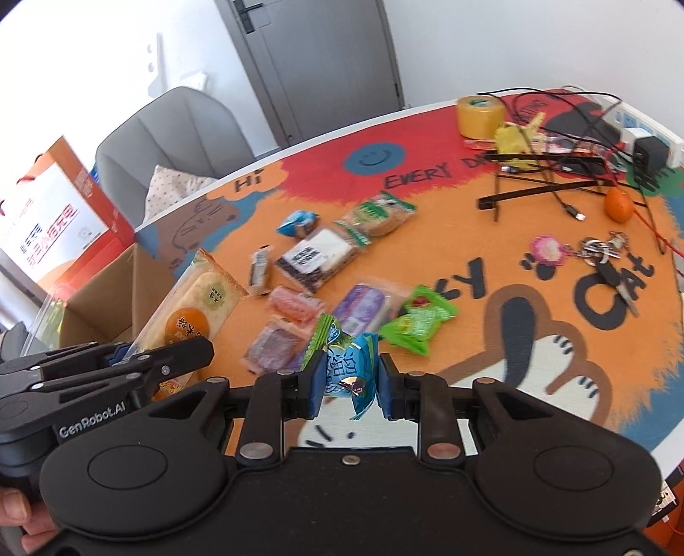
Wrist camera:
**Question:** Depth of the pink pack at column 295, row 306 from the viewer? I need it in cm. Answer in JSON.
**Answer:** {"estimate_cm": 30}

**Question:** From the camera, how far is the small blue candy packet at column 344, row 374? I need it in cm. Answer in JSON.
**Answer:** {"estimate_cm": 13}

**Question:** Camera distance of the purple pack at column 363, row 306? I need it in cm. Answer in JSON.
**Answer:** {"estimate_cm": 27}

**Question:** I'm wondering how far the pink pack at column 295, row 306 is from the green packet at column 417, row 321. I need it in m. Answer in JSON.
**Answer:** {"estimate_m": 0.12}

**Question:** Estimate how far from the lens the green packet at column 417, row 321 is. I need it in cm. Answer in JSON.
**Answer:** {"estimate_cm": 26}

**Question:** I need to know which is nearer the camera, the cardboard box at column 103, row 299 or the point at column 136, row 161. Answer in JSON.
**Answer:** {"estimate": "cardboard box at column 103, row 299"}

